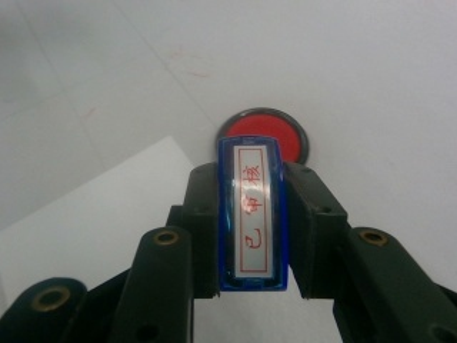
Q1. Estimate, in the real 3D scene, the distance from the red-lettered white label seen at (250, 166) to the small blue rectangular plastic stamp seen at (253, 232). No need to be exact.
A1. 2 cm

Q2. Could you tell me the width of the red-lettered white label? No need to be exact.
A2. 1 cm

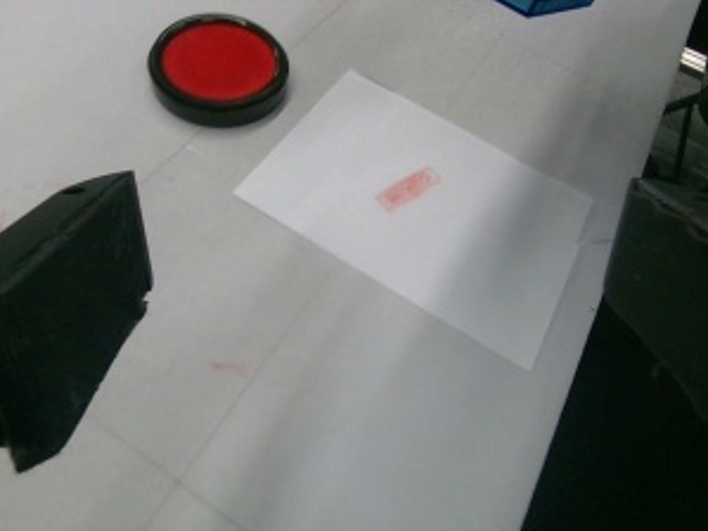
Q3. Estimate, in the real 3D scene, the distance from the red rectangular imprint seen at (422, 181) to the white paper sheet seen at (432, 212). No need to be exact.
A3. 2 cm

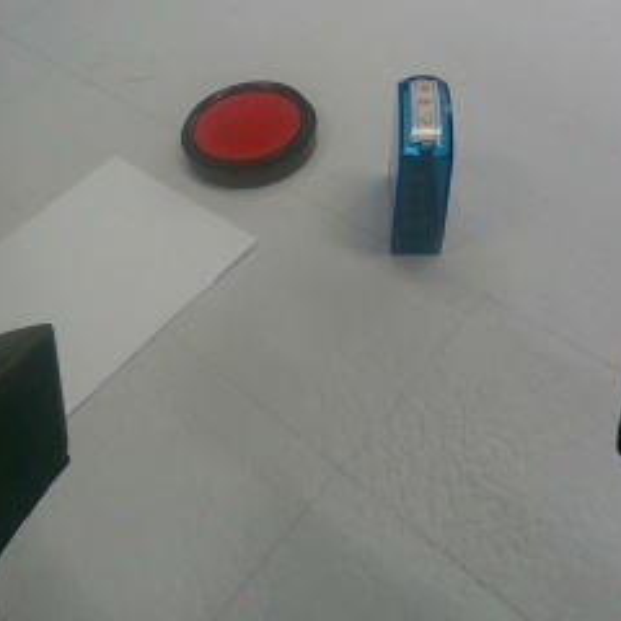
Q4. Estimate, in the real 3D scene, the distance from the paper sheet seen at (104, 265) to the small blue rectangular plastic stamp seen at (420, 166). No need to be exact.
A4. 15 cm

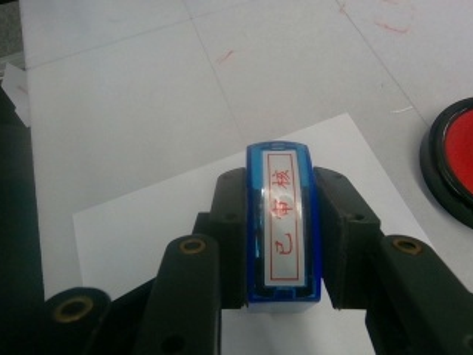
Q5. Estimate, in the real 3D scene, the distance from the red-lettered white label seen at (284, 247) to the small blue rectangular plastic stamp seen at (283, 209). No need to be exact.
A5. 1 cm

